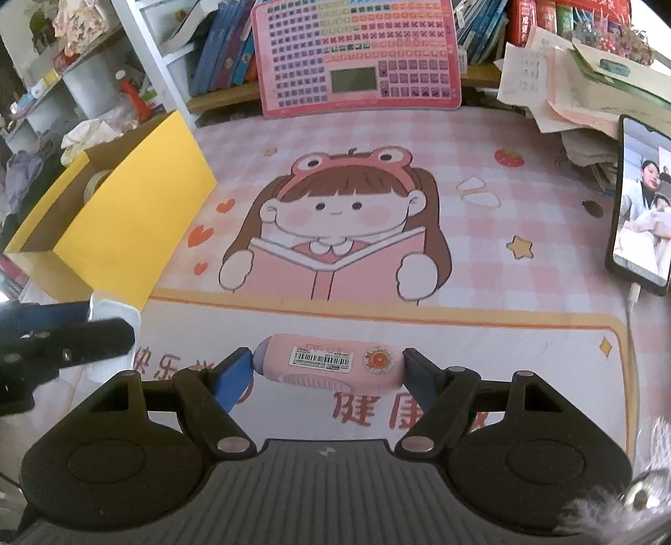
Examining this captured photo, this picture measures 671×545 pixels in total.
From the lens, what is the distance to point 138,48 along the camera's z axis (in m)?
0.39

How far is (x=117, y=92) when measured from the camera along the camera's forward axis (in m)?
0.69

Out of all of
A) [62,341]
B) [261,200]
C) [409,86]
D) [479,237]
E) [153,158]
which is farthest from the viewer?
[409,86]

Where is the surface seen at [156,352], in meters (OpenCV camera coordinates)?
(-0.151, 0.065, 0.248)

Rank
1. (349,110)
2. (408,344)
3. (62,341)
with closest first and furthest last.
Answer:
(62,341)
(408,344)
(349,110)

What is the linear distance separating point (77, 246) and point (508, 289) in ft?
1.14

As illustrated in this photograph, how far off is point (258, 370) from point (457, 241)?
0.19 m

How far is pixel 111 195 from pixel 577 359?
0.40 meters

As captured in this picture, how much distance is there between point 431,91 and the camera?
36.9 centimetres

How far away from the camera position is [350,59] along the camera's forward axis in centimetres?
37.7

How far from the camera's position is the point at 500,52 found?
354mm

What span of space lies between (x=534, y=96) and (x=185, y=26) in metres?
0.57

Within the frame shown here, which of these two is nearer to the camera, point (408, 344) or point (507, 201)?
point (408, 344)

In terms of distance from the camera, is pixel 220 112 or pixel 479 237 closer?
pixel 479 237

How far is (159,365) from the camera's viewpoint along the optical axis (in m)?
0.24

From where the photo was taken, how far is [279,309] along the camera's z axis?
24.6cm

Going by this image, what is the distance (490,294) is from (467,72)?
37.7 cm

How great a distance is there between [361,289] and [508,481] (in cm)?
20.0

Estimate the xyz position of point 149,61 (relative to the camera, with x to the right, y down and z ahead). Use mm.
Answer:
(-333, -414, 415)

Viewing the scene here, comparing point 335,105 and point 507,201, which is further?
point 335,105

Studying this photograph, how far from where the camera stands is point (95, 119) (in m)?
0.47

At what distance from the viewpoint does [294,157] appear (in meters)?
0.37

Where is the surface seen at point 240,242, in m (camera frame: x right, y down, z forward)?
(-0.084, -0.037, 0.303)
